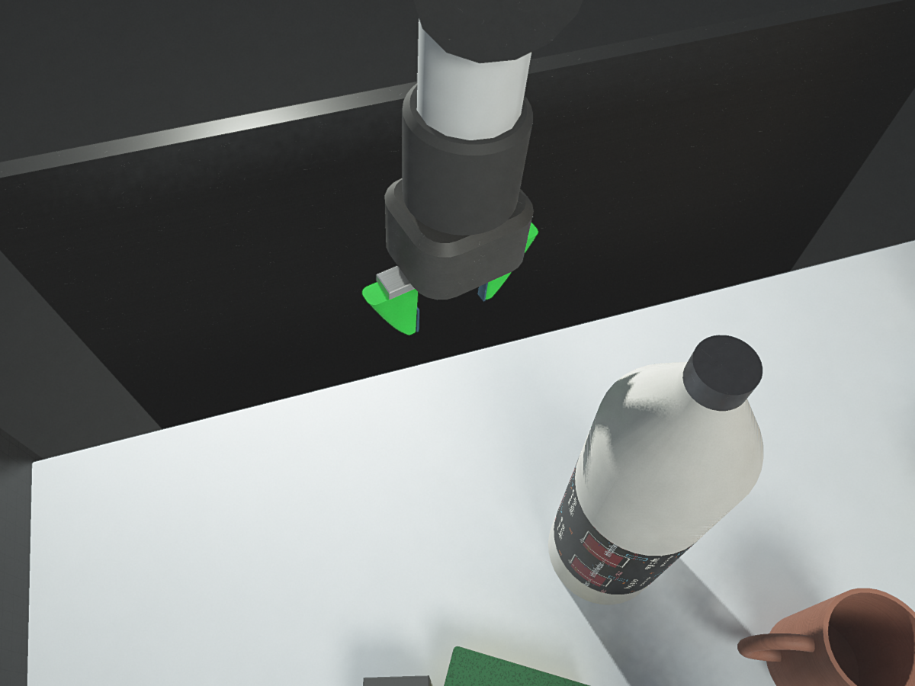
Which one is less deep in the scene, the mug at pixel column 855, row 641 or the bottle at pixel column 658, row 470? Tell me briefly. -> The bottle is nearer the lens.
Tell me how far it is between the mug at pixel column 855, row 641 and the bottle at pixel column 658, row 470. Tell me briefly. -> About 31.2 cm, straight-line.
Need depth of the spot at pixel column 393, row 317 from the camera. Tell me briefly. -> I'd say 37.6 cm.
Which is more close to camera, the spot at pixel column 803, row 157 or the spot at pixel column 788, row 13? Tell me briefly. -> The spot at pixel column 788, row 13, it seems.
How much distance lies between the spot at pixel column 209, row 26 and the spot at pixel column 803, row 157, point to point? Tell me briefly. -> 178.1 cm
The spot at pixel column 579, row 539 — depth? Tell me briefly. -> I'd estimate 46.3 cm.
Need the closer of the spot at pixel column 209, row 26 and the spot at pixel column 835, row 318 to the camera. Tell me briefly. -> The spot at pixel column 835, row 318 is nearer the lens.
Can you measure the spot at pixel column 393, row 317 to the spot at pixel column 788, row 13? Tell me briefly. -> 62.7 cm or so.
